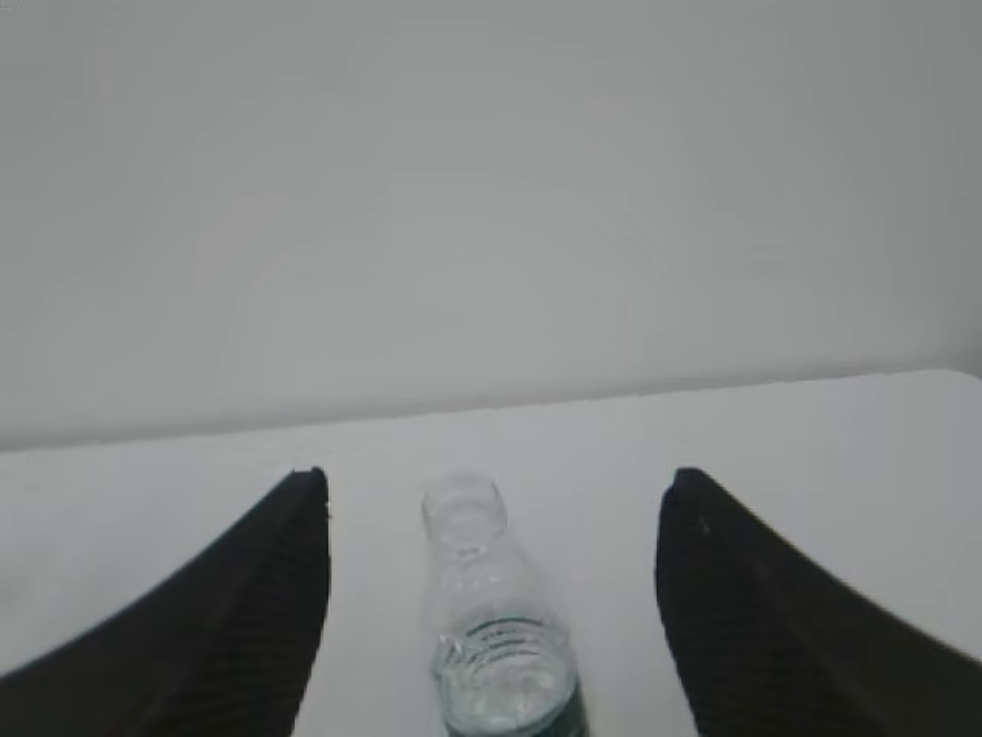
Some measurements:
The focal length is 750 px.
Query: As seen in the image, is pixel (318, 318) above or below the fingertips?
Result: above
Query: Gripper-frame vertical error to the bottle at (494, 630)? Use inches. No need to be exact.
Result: 6 down
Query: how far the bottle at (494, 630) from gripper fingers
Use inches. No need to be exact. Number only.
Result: 7
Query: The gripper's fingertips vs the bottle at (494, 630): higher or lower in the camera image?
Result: higher
